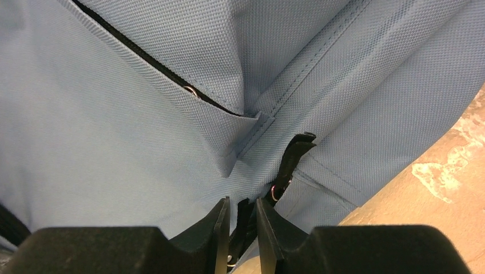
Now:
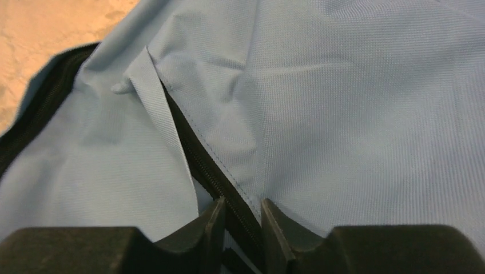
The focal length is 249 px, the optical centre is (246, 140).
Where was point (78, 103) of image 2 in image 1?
out of view
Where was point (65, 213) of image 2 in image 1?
[11, 162]
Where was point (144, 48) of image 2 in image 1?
out of view
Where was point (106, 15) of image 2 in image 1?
out of view
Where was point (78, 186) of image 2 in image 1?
[12, 134]
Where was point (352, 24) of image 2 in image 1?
out of view
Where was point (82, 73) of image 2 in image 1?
out of view
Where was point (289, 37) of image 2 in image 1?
out of view
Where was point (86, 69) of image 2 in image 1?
out of view
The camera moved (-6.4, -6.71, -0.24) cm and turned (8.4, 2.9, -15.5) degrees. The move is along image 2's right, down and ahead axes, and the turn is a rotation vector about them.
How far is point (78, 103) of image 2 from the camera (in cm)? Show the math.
In image 1: out of view, so can't triangulate
Depth ≈ 22.6 cm
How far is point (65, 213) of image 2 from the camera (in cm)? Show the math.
In image 1: (11, 162)
Lens distortion: small
With the camera's turn undone = (11, 162) rotated by (-8.4, -2.9, 15.5) degrees = (-17, 131)
Parallax in x = -17 − 65 = -82 px
Pixels from centre = -17 − 246 = -263 px
Depth = (focal length × move right − pixels from centre × move ahead) ÷ parallax = (249 × (-6.4) − (-263) × (-0.24)) ÷ (-82) = (-1593.6 − 63.12) ÷ (-82) = -1656.72 ÷ (-82) = 20.2 cm
